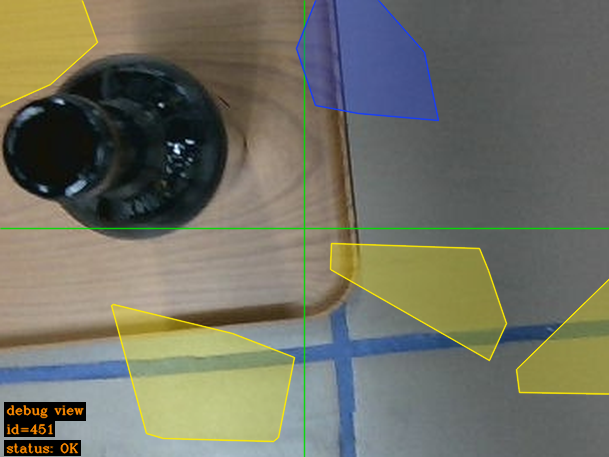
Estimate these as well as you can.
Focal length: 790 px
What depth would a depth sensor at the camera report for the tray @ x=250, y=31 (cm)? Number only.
45

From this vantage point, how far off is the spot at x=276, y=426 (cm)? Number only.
48

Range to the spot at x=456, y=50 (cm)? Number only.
45

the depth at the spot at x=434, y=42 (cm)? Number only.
45

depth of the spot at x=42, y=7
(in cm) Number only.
45

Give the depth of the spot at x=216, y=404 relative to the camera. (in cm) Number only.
48

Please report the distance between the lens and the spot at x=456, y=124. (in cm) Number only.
46

